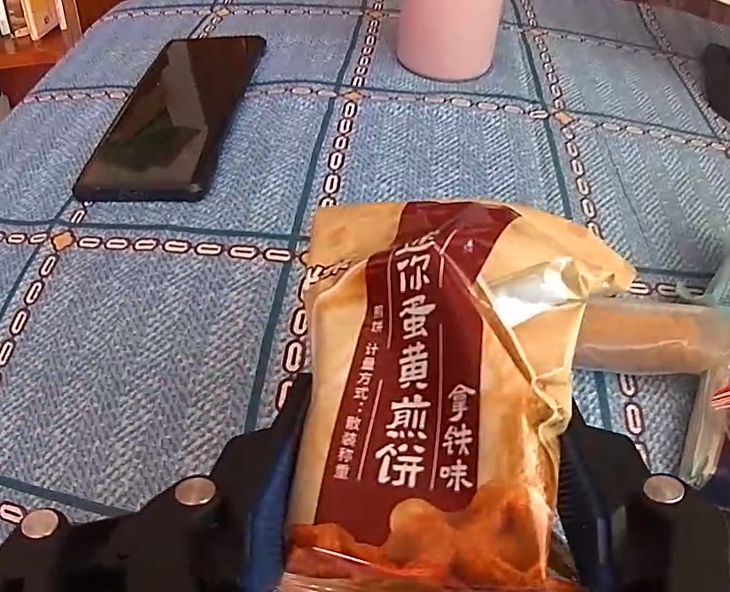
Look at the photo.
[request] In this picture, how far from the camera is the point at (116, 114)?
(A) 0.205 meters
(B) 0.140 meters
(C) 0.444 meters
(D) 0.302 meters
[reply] D
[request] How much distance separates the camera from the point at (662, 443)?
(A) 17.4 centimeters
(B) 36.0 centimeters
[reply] A
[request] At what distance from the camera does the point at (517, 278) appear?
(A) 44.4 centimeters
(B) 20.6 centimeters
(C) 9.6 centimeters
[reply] C
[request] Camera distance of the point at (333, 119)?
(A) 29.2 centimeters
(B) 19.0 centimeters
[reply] A
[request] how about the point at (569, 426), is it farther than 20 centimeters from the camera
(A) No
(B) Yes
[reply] A
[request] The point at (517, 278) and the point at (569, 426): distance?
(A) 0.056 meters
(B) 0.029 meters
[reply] B
